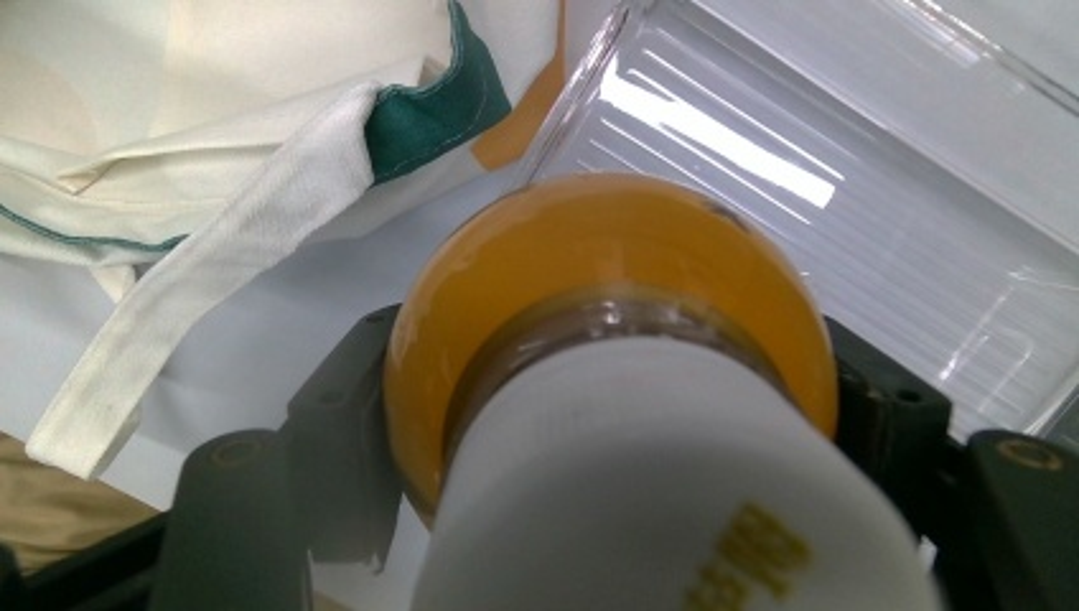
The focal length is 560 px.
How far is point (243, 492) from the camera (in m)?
0.062
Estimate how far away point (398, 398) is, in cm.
8.0
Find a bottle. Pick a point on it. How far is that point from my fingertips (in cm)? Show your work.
Where the fingertips would meet: at (582, 337), depth ≈ 11.2 cm
Bottle: at (632, 479), depth ≈ 4.9 cm
Ahead = object depth − fingertip depth = 4.9 − 11.2 = -6.3 cm
Right of the fingertips ≈ 0.0 cm
Down from the fingertips ≈ 0.9 cm
Distance = √(ahead² + right² + down²) = √((-6.3)² + 0.0² + 0.9²) = 6.4 cm
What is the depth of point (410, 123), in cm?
15.5
